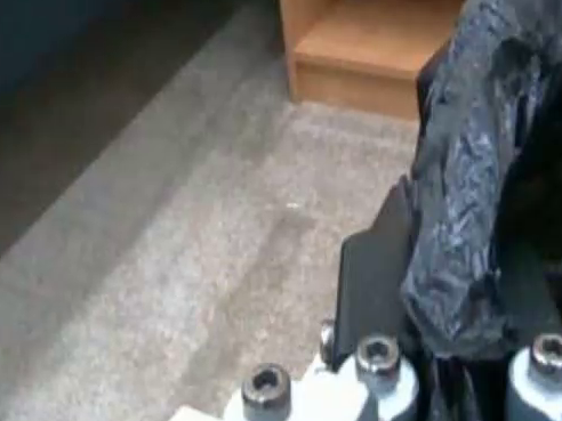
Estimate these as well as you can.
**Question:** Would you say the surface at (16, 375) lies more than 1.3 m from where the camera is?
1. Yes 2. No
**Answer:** 2. No

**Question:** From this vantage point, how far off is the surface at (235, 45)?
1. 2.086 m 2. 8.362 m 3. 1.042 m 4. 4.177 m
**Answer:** 3. 1.042 m

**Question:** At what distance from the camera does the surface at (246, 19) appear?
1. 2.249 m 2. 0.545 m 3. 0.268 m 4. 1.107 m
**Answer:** 4. 1.107 m

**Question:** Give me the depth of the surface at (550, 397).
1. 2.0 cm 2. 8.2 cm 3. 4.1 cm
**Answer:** 2. 8.2 cm

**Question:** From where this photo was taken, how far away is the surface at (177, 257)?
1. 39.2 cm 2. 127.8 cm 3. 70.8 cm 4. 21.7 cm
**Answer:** 3. 70.8 cm

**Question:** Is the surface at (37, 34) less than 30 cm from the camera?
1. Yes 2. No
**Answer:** 2. No

